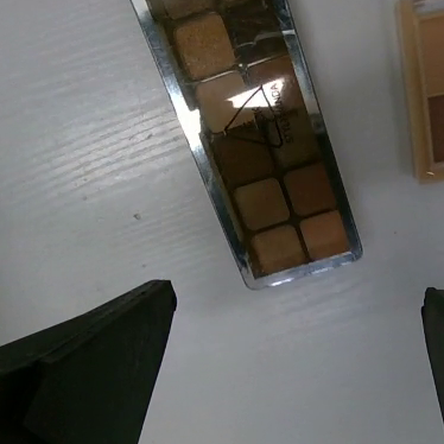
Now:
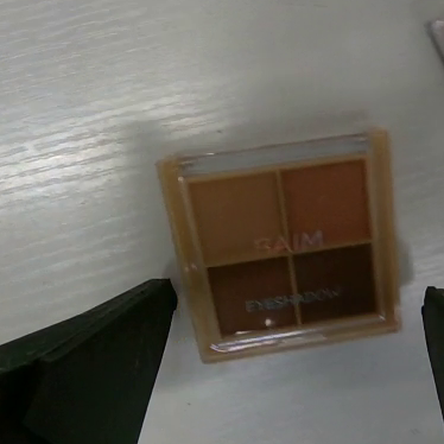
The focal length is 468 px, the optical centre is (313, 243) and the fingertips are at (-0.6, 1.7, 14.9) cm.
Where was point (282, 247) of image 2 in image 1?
out of view
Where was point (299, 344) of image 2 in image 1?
out of view
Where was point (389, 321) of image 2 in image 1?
out of view
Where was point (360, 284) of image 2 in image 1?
out of view
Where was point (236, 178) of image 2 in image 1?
out of view
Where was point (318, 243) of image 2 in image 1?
out of view
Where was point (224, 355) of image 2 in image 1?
[436, 178]
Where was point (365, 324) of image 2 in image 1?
out of view
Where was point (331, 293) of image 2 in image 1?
out of view
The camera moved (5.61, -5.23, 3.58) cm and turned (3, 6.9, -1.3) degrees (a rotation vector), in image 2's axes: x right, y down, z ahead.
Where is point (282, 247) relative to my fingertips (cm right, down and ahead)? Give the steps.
Match in image 1: out of view, so can't triangulate
Estimated depth ≈ 14.5 cm
Right of the camera = (x - centre x) * depth / focal length = (282 - 313) * 14.5 / 468 = -1.0 cm
Down from the camera = (y - centre y) * depth / focal length = (247 - 243) * 14.5 / 468 = 0.1 cm
From the fingertips = (right, down, depth) - fingertips = (-1.0, 0.1, 14.5) - (-0.6, 1.7, 14.9) = (-0.4, -1.6, -0.4) cm
Between the fingers? maybe
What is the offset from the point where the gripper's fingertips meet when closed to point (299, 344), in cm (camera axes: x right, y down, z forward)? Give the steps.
Match in image 1: out of view, so can't triangulate
Estimated depth ≈ 15.8 cm
Right of the camera = (x - centre x) * depth / focal length = (299 - 313) * 15.8 / 468 = -0.5 cm
Down from the camera = (y - centre y) * depth / focal length = (344 - 243) * 15.8 / 468 = 3.4 cm
From the fingertips = (right, down, depth) - fingertips = (-0.5, 3.4, 15.8) - (-0.6, 1.7, 14.9) = (0.1, 1.7, 0.9) cm
Between the fingers? maybe
